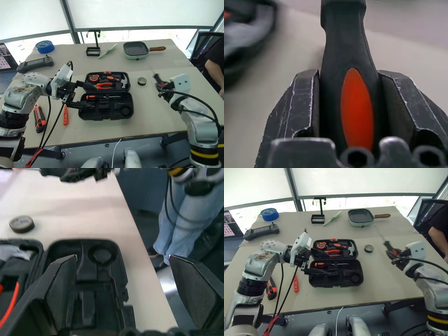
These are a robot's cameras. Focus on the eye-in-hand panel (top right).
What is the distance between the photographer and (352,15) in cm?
10.9

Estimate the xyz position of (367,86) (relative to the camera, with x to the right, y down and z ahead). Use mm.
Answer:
(11, 1, 86)

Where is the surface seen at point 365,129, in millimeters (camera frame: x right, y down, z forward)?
(9, 14, 77)

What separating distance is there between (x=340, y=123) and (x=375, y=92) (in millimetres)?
18

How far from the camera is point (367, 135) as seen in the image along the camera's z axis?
0.251ft

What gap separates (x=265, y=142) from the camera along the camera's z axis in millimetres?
64

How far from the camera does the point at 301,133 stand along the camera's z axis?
6.3 centimetres

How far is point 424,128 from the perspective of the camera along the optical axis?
64mm

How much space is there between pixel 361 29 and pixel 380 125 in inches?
1.82

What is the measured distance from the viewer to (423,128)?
2.50 inches

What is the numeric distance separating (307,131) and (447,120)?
0.04 metres

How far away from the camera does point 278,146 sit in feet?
0.21

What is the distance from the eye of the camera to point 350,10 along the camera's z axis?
0.11 meters

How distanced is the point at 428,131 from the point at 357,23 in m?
0.06

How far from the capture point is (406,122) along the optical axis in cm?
6.8

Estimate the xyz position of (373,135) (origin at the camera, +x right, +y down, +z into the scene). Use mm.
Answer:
(12, 16, 77)

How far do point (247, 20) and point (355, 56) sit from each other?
0.21 m
